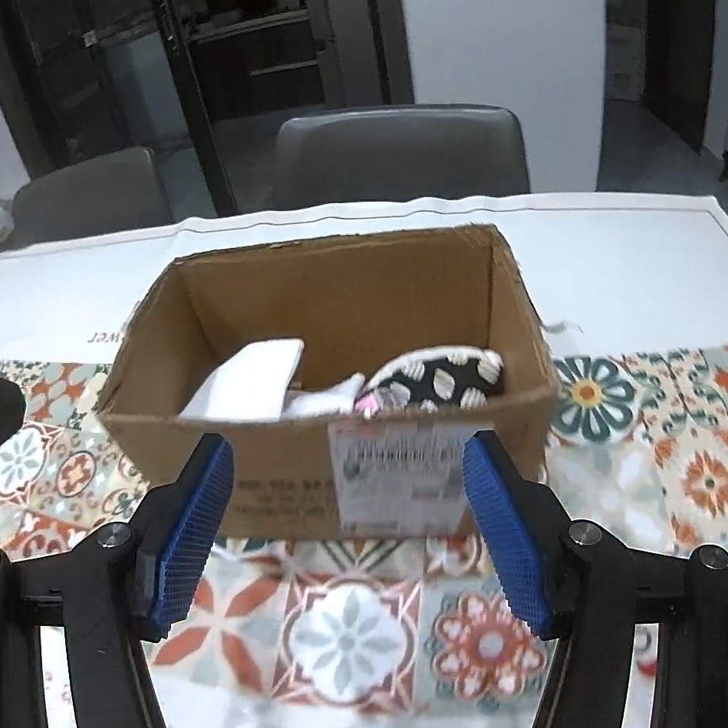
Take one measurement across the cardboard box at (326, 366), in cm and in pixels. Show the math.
Actual span ≈ 19.3 cm
Opposite edges: (316, 239), (340, 537)
Span in the image = √((340 - 316)² + (537 - 239)²) = 299 px
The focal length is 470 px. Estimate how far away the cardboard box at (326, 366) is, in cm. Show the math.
Depth = focal length × actual span / span in the image = 470 × 19.3 / 299 = 30.3 cm
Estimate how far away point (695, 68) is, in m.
1.915
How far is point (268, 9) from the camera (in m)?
2.928
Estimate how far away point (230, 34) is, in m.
2.794
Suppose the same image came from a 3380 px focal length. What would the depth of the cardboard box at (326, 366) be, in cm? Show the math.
Depth = focal length × actual span / span in the image = 3380 × 19.3 / 299 = 218.2 cm
